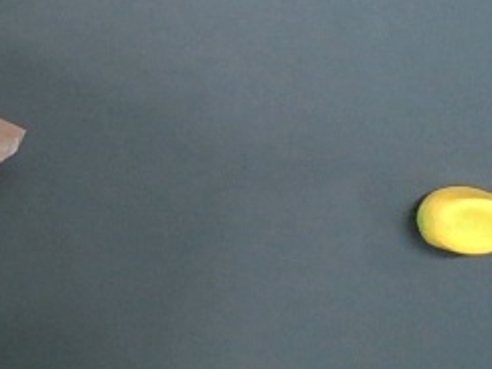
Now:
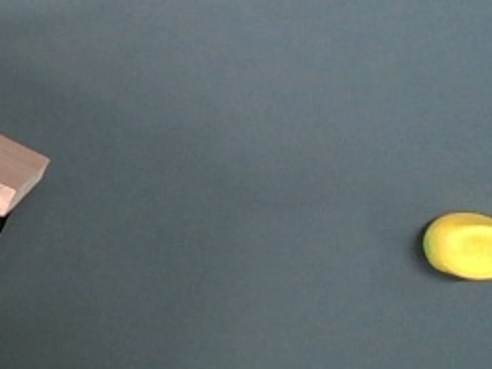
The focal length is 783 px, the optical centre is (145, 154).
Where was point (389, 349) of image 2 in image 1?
[383, 328]
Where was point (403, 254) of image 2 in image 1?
[396, 229]
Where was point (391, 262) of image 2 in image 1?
[384, 237]
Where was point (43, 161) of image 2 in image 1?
[18, 131]
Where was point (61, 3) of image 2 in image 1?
out of view
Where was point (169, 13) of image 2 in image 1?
out of view
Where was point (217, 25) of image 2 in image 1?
out of view
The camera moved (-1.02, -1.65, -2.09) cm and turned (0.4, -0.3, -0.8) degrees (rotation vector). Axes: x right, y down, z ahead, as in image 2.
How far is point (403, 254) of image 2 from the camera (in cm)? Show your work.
Same point in image 1: (396, 229)
Lens distortion: small
Without the rotation = (396, 229) rotated by (-0.4, 0.3, 0.8) degrees = (400, 238)
Shift in y = 238 - 254 = -16 px
Pixels from centre = 238 - 154 = 84 px
Depth = (focal length * move down - pixels from centre * move ahead) / shift = (783 * (-1.65) - 84 * (-2.09)) / (-16) = (-1291.95 - (-175.56)) / (-16) = -1116.39 / (-16) = 69.8 cm
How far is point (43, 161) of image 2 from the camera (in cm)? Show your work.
Same point in image 1: (18, 131)
Lens distortion: small
Without the rotation = (18, 131) rotated by (-0.4, 0.3, 0.8) degrees = (23, 135)
Shift in y = 135 - 161 = -26 px
Pixels from centre = 135 - 154 = -19 px
Depth = (focal length * move down - pixels from centre * move ahead) / shift = (783 * (-1.65) - (-19) * (-2.09)) / (-26) = (-1291.95 - 39.71) / (-26) = -1331.66 / (-26) = 51.2 cm
